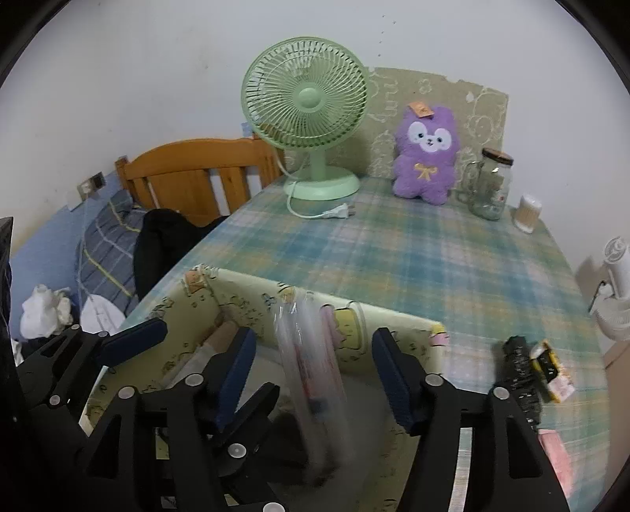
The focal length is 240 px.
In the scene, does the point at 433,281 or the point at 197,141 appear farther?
the point at 197,141

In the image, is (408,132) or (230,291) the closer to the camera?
(230,291)

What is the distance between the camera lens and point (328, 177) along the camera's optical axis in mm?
513

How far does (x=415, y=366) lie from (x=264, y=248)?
1.032 ft

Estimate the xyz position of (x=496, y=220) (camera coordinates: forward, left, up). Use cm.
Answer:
(40.1, -39.0, 10.8)

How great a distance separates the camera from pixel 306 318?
156 millimetres

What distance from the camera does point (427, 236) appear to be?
367 mm

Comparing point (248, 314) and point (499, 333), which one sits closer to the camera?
point (248, 314)

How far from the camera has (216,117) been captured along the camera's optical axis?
0.59m

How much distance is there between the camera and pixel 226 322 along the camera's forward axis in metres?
0.21

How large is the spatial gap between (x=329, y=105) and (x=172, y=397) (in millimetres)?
411

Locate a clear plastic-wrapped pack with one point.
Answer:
(311, 378)

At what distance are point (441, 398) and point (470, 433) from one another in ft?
0.54

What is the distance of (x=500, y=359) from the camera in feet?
0.64

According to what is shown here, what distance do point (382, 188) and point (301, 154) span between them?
24.1 cm

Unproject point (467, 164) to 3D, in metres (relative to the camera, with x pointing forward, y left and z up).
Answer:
(0.447, -0.365, 0.252)

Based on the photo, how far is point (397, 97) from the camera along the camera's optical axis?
418 mm

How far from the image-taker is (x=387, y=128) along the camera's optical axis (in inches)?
18.87
